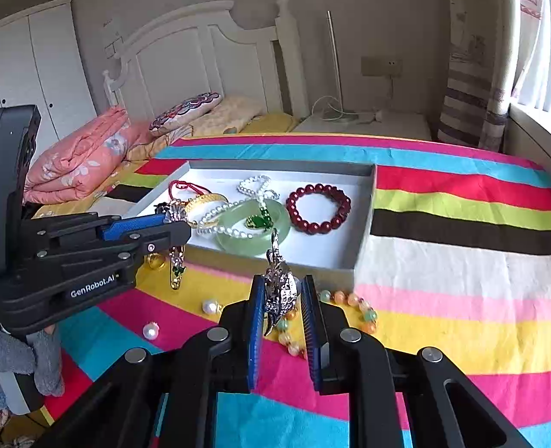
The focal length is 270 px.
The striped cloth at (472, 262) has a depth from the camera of 0.19 m.
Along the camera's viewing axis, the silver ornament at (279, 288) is 0.12 m out.
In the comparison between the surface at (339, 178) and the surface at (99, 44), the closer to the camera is the surface at (339, 178).
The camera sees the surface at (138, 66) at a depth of 1.34 m.
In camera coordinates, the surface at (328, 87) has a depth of 1.05 m.
